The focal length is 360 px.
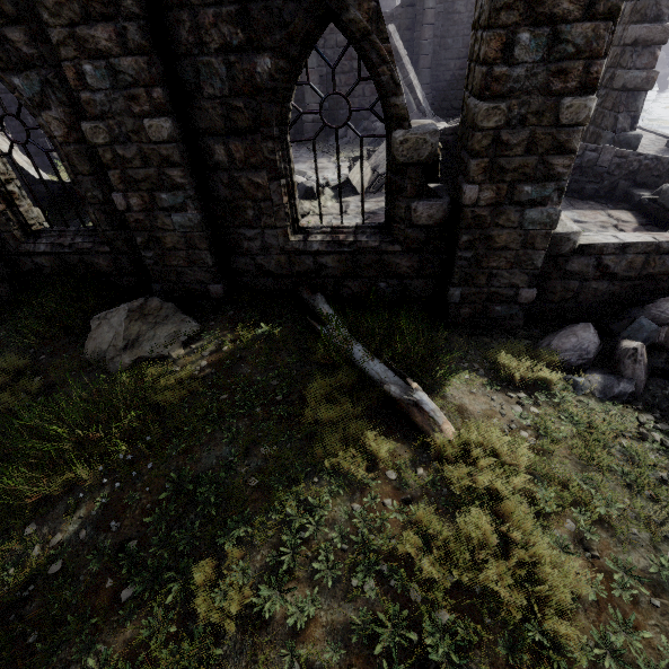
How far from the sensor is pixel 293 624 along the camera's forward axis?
304 cm

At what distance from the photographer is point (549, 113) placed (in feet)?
14.3

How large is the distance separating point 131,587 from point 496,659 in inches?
124

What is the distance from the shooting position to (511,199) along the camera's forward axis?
5033 mm

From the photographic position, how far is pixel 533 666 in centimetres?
279

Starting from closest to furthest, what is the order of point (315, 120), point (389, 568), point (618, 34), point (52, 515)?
point (389, 568), point (52, 515), point (618, 34), point (315, 120)

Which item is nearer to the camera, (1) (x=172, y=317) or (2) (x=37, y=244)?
(1) (x=172, y=317)

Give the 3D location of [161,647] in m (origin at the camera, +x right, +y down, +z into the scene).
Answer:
(-1.38, 2.49, 2.93)

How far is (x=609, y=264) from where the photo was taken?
19.0ft

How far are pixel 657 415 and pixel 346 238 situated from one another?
5.04 meters

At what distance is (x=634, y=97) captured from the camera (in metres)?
9.68

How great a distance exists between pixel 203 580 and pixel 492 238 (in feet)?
18.1

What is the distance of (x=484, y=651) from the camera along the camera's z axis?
9.34 feet

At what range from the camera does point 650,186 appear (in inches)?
364

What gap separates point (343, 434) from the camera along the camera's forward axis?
4.33 m

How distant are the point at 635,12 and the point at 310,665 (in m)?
14.7

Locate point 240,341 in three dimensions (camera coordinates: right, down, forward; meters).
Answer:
(-1.54, 0.10, 5.91)

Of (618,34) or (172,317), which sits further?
(618,34)

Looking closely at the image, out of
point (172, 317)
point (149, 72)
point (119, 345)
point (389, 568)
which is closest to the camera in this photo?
point (389, 568)

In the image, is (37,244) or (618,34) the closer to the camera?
(37,244)

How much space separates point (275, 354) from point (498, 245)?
3790mm

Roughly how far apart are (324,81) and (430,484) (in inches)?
713

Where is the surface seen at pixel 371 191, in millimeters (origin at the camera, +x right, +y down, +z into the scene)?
(1171, -4528, 11271)
